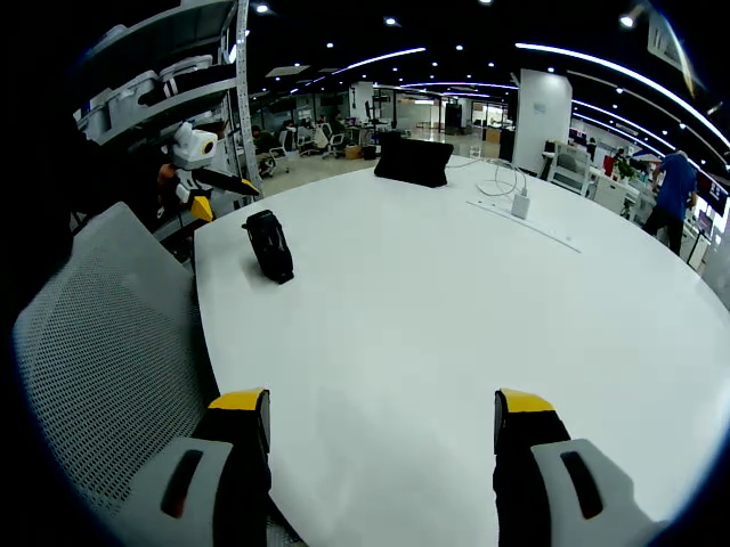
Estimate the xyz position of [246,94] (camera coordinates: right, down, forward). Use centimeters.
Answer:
(-57.4, -84.1, 73.5)

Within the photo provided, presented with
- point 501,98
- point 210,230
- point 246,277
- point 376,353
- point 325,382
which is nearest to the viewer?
point 325,382

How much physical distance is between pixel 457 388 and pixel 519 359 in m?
0.074

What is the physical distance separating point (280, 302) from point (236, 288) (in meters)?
0.088

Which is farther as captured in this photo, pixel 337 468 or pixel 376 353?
pixel 376 353

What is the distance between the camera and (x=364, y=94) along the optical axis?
4776mm

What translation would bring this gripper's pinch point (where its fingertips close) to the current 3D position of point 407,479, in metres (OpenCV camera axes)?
(0.021, 0.084, 0.006)

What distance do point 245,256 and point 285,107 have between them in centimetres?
629.0

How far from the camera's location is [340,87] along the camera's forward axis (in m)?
4.740

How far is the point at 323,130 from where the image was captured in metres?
4.515

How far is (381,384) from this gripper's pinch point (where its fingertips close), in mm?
79

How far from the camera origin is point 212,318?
0.269 m

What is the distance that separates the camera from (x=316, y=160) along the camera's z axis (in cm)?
455.2

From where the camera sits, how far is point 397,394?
19.0 cm

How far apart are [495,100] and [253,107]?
603.8 cm

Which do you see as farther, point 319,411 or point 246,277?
point 246,277

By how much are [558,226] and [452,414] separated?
0.501 m

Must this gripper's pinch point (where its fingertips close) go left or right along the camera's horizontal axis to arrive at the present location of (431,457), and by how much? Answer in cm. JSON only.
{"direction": "right", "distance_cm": 3.9}

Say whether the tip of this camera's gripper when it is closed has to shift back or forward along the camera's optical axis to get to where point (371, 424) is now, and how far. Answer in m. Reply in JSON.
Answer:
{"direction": "forward", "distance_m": 0.044}

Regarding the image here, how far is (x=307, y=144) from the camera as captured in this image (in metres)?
4.686

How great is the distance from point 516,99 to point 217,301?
6548 millimetres

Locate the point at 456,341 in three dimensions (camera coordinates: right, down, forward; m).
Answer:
(0.083, 0.062, 0.229)

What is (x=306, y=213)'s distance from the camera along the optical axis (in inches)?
20.05

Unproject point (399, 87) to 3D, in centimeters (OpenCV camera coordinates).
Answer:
(66.8, -503.8, 481.6)

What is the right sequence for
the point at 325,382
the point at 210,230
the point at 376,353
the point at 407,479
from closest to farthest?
the point at 407,479 → the point at 325,382 → the point at 376,353 → the point at 210,230

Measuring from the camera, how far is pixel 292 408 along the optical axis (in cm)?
18.1

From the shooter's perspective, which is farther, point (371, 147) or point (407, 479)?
point (371, 147)
